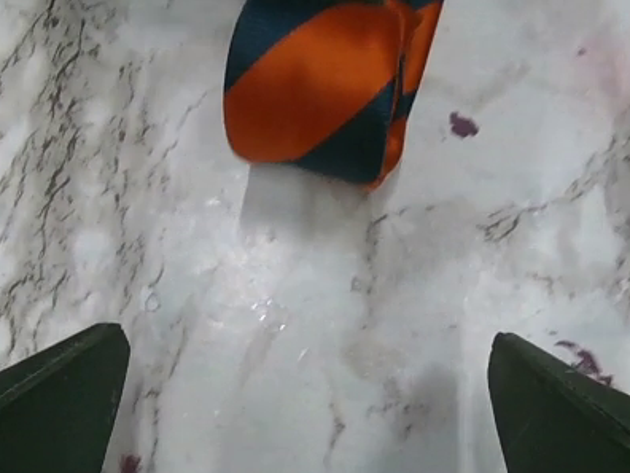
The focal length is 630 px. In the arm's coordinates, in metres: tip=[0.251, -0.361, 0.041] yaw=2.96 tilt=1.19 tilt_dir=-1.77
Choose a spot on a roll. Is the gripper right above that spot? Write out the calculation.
Roll: at (315, 80)
Going straight down, the gripper lands at: (299, 365)
Gap right in the image ~ 0.003 m
Gap up in the image ~ 0.060 m
Image right, in the arm's axes = (cos(yaw), sin(yaw)) = (cos(2.96), sin(2.96)) = (-0.984, 0.181)
Image up, in the arm's axes = (-sin(yaw), cos(yaw)) = (-0.181, -0.984)
Move = gap right * image right + gap up * image up = 0.003 * (-0.984, 0.181) + 0.060 * (-0.181, -0.984) = (-0.014, -0.058) m
Target = tip + move = (0.251, -0.361) + (-0.014, -0.058) = (0.237, -0.419) m
Length of the move = sqrt((-0.014)**2 + (-0.058)**2) = 0.060 m
Lined up (within 0.02 m)? 0.060 >= 0.02, so no
